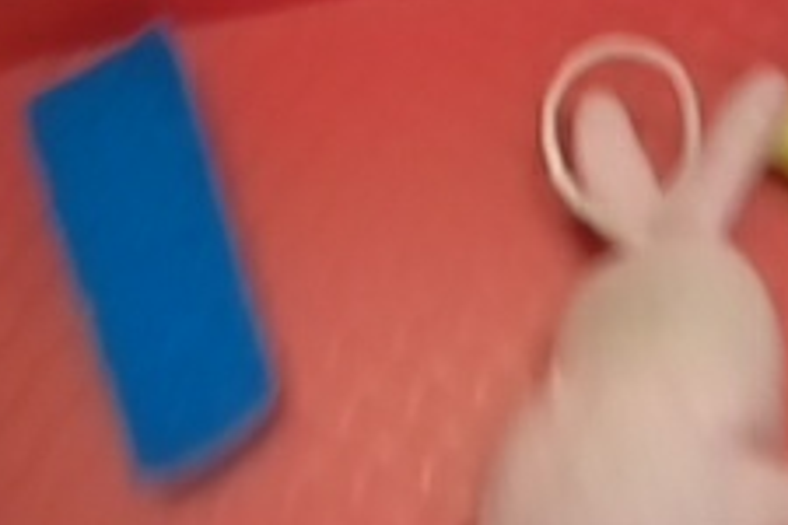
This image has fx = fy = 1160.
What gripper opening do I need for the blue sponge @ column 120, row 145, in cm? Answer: 2.6
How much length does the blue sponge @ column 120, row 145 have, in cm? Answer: 6.9
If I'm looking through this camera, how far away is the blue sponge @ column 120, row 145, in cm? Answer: 19.0
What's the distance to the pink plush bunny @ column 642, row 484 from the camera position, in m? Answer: 0.156
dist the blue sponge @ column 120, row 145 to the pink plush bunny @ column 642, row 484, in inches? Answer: 4.1
